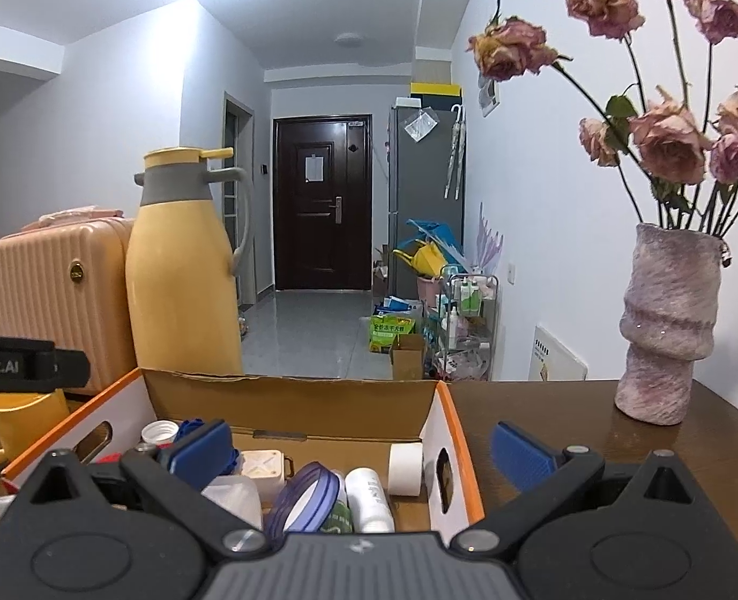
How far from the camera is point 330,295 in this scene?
463.4 centimetres

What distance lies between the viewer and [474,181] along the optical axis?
252.2 centimetres

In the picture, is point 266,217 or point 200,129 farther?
point 266,217

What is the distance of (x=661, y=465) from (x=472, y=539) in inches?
2.07

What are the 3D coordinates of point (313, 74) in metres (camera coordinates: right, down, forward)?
(-0.617, -2.597, 4.034)

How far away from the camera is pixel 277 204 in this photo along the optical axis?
462.6cm

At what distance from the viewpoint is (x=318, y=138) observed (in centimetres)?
444.7

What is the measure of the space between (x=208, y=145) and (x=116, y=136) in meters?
0.78

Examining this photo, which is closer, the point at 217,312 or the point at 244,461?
the point at 244,461

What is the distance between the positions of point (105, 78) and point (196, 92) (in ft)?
2.67

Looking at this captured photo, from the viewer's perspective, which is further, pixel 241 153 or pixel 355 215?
pixel 355 215

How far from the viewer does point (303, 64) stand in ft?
12.91

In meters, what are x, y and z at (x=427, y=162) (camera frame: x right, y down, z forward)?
(0.436, -1.022, 2.826)

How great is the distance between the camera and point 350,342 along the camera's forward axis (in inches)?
121.14

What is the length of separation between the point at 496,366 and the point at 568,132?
1225 millimetres

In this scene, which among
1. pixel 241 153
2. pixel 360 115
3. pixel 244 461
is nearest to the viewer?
pixel 244 461

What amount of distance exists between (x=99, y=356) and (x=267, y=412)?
0.24 meters

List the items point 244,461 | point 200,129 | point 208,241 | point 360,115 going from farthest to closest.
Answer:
1. point 360,115
2. point 200,129
3. point 208,241
4. point 244,461

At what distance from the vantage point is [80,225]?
1.271 feet

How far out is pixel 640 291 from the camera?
15.66 inches

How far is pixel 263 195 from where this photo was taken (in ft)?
14.32

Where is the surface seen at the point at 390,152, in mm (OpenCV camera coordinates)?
(161, -1103, 2842)

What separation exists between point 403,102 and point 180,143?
1.64m
